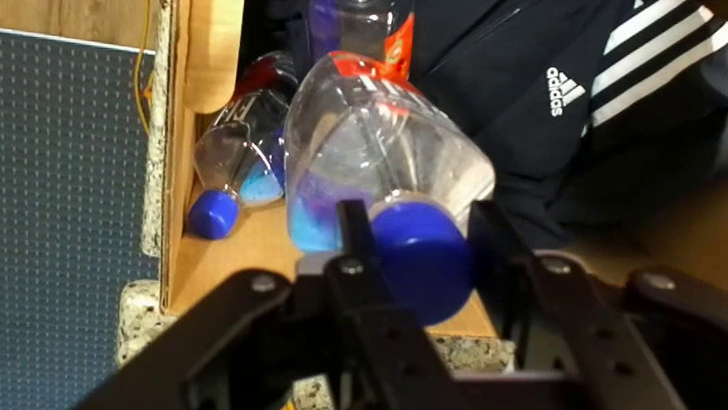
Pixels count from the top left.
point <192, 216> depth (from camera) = 16.0 in.
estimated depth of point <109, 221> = 60.6 in.
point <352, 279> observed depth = 4.9 in.
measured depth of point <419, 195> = 7.4 in.
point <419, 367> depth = 3.6 in.
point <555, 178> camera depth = 18.6 in.
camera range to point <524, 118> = 17.6 in.
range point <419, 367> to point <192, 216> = 13.4 in.
